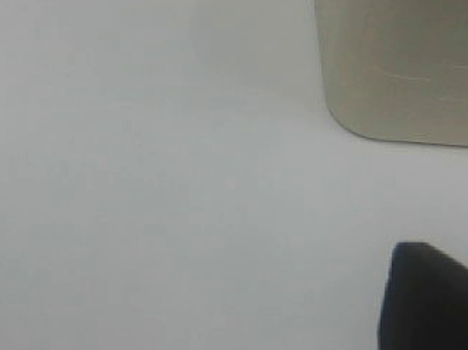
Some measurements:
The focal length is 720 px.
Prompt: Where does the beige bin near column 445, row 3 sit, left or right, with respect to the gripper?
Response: right

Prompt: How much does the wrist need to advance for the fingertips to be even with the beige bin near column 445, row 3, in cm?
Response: 23.8

